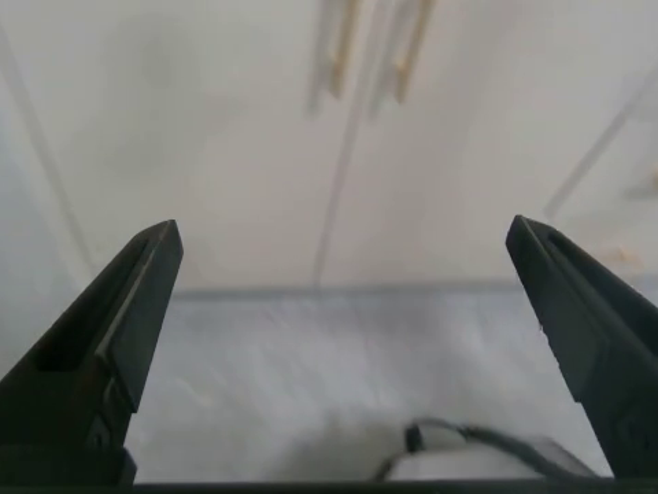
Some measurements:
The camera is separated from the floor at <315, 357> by 0.928 m.
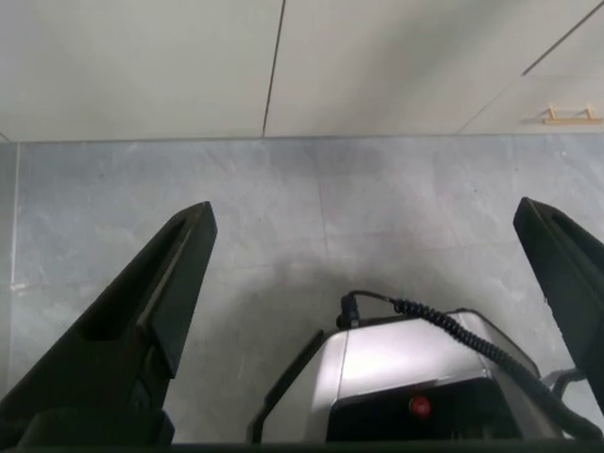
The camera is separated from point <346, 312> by 0.607 m.
